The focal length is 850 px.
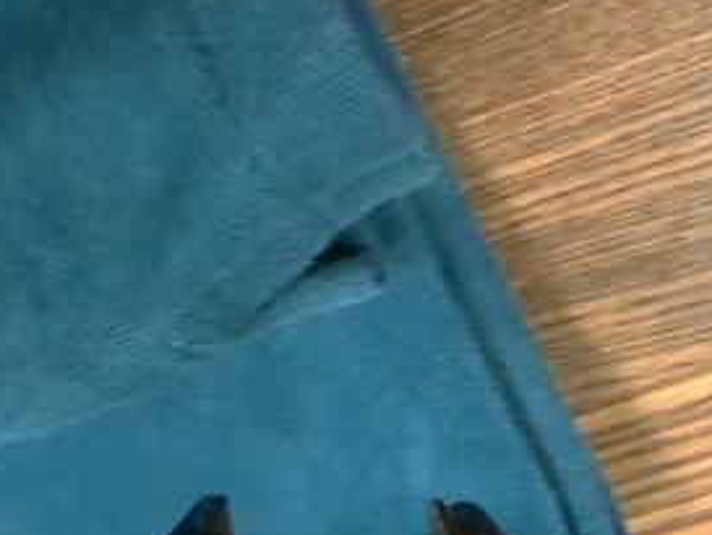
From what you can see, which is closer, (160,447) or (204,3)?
(204,3)

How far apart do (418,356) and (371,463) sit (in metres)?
0.024

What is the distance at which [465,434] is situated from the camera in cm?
14.9

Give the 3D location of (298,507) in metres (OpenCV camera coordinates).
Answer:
(-0.011, 0.044, 0.159)

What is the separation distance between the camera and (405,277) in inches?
5.37

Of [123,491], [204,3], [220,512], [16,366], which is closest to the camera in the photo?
[220,512]

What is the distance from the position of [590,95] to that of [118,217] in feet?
0.243

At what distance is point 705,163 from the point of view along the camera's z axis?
0.129 meters

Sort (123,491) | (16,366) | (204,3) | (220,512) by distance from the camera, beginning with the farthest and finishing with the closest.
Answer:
(123,491), (16,366), (204,3), (220,512)

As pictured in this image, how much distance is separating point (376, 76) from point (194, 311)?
4.7 centimetres

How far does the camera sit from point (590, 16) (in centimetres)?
12.1

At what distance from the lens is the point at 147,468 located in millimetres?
159

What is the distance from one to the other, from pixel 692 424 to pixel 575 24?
0.074 meters

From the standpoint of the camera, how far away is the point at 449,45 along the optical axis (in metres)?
0.124

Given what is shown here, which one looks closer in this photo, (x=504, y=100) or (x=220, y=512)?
(x=220, y=512)

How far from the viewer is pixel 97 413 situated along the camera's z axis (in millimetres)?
149

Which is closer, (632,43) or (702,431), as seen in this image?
(632,43)

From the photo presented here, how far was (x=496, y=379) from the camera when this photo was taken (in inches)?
5.66

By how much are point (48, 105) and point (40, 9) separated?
0.015 meters

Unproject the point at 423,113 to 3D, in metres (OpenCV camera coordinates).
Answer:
(0.010, -0.023, 0.125)

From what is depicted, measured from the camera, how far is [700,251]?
0.135 metres

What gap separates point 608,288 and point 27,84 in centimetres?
9.7

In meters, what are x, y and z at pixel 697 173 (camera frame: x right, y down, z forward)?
(0.053, -0.015, 0.130)
